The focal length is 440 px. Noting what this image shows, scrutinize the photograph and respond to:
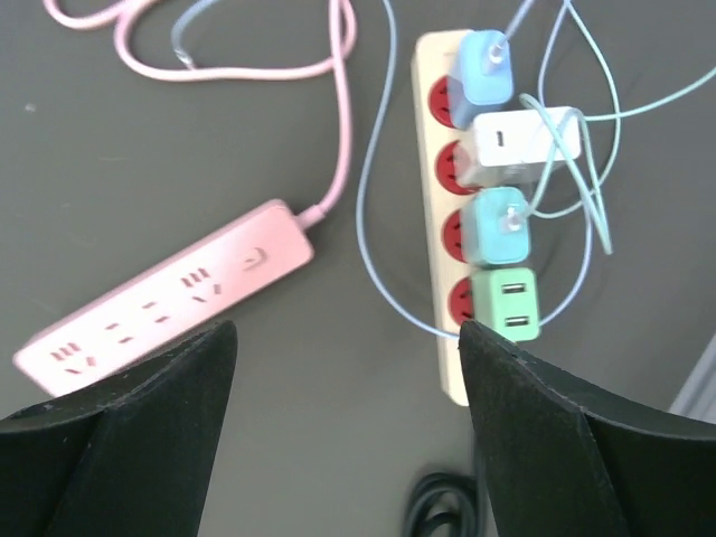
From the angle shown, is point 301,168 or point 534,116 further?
point 301,168

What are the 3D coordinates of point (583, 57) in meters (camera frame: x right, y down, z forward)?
(0.164, -0.157, 0.316)

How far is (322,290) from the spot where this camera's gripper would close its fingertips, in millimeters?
169

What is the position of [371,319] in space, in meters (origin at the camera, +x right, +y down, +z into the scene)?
(0.010, 0.034, 0.316)

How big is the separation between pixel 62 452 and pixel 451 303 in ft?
0.811

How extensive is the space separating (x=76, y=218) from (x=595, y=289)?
383 millimetres

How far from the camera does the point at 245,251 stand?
11.17 inches

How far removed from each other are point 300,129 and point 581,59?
21.1 centimetres

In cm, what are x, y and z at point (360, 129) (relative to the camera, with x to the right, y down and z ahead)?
(0.2, -10.4, 31.9)

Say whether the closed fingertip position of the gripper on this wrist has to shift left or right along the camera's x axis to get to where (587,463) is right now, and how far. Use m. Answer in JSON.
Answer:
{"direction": "right", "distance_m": 0.039}

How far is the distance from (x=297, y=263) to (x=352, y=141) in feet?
0.327

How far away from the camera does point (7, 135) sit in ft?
1.058

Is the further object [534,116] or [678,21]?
[678,21]

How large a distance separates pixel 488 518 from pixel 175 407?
28.4 cm

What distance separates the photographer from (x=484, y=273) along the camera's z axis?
0.828 feet

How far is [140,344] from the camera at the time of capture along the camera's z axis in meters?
0.291

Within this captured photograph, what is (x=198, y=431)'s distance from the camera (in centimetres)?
11.2

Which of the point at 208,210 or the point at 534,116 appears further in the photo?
the point at 208,210

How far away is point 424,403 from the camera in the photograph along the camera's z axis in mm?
314

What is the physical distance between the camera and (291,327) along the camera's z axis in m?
0.317

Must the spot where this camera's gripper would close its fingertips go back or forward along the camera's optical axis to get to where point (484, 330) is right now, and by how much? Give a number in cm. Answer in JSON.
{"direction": "back", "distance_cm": 1.9}

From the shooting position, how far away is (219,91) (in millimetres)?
321

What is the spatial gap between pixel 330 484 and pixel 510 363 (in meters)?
0.255

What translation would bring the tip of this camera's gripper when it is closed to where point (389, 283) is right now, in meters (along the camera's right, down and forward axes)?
(0.027, -0.012, 0.167)

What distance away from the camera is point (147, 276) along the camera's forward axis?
28.5 centimetres
